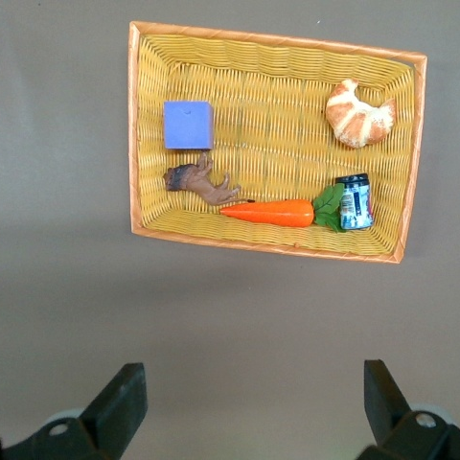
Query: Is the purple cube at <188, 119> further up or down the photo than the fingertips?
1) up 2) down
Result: 1
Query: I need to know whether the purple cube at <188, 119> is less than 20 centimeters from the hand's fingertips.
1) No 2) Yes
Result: 1
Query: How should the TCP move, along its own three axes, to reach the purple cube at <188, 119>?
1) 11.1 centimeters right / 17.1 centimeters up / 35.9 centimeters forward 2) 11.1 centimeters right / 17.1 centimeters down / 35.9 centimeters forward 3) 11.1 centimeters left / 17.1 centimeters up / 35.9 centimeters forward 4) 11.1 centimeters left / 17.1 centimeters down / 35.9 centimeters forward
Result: 3
